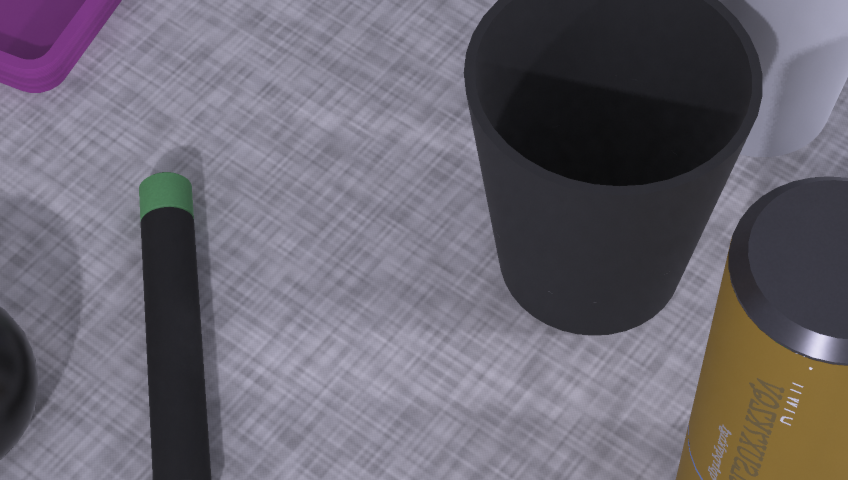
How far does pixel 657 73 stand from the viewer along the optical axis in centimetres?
57.4

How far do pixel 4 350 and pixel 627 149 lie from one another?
20.4 centimetres

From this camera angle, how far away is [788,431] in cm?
46.3

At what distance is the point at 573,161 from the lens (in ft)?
1.996

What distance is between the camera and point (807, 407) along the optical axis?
0.452m

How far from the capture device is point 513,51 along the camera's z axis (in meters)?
0.558

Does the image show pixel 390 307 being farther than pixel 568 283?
Yes

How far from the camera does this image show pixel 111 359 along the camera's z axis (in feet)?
1.920

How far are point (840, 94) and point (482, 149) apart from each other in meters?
0.168

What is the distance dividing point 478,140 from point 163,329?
0.380 ft

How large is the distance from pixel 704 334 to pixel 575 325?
41 mm

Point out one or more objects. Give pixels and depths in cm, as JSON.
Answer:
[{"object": "cup", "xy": [611, 129], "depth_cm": 59.8}]

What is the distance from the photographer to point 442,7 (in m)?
0.665

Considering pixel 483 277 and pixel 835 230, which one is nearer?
pixel 835 230

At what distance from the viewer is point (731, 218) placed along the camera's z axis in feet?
2.014

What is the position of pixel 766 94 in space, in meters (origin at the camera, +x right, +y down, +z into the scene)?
(0.108, -0.046, 0.594)

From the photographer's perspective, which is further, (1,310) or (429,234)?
(429,234)

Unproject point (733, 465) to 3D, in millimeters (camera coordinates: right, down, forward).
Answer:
(80, 58, 491)
